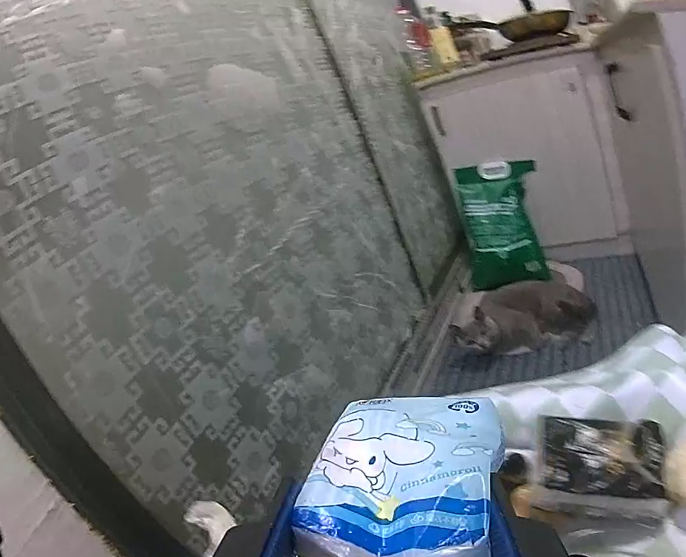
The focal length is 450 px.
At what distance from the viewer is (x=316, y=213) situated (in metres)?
0.843

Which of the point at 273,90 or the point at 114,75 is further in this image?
the point at 273,90

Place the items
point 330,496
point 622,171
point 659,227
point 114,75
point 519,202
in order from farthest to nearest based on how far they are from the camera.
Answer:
1. point 519,202
2. point 622,171
3. point 659,227
4. point 114,75
5. point 330,496

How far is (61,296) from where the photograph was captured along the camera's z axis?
41.2cm

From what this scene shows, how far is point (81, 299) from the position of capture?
431mm

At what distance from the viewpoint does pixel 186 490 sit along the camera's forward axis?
1.594 feet

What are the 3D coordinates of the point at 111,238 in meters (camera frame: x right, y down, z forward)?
(-0.274, -0.059, 0.478)

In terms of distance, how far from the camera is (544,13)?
4.115ft

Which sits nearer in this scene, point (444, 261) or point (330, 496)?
point (330, 496)

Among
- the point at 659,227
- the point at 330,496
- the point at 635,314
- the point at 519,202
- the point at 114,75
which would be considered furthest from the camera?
the point at 519,202

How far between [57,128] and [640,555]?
641 mm

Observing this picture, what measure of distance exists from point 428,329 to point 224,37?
86.4 centimetres

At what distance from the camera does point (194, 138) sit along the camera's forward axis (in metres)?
0.612

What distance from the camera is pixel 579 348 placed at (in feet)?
3.190

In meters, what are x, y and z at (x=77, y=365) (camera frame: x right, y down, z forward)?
(-0.289, 0.078, 0.410)

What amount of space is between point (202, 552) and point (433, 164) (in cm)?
139.2

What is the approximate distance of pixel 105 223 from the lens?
0.473 m

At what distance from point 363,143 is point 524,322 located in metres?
0.604

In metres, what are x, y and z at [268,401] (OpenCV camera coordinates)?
(-0.114, 0.182, 0.647)

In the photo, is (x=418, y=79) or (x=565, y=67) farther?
(x=418, y=79)

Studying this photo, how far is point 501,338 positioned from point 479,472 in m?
1.049

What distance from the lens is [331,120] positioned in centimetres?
94.6

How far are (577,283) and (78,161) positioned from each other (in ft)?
4.309
